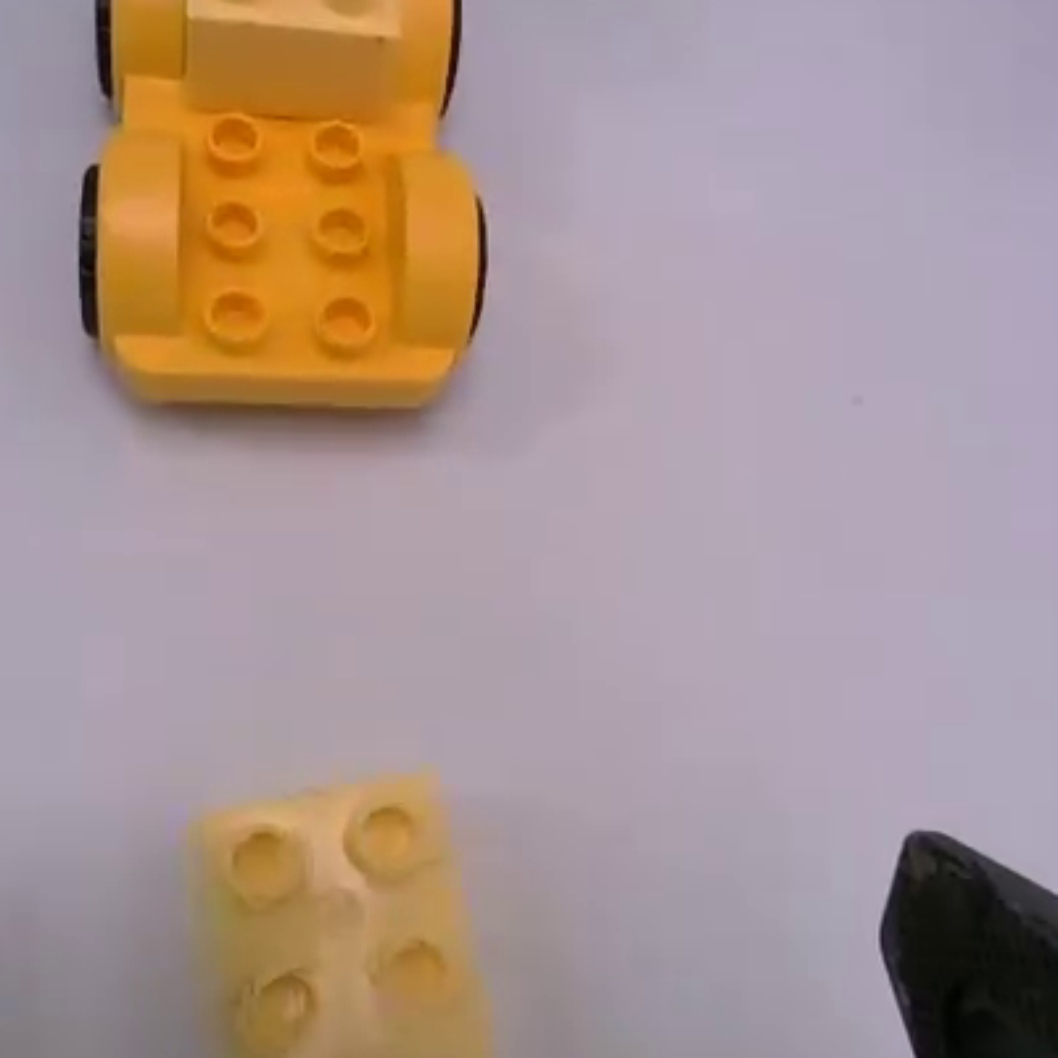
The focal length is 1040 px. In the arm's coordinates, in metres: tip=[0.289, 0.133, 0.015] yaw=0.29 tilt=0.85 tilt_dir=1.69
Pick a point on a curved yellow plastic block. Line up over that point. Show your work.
Curved yellow plastic block: at (352, 1017)
Spot straight below the gripper: (332, 911)
Error right in the picture ≈ 0.003 m
Error up in the picture ≈ -0.012 m
Picture right, in the arm's axes = (cos(yaw), sin(yaw)) = (cos(0.29), sin(0.29)) = (0.958, 0.286)
Picture up, in the arm's axes = (-sin(yaw), cos(yaw)) = (-0.286, 0.958)
Move = error right × picture right + error up × picture up = 0.003 × (0.958, 0.286) + (-0.012) × (-0.286, 0.958) = (0.006, -0.011) m
New position = tip + move = (0.289, 0.133) + (0.006, -0.011) = (0.295, 0.122) m
Distance to move = √(0.006² + (-0.011)²) = 0.013 m
Lined up to begin with (within 0.02 m)? 0.013 < 0.02, so yes
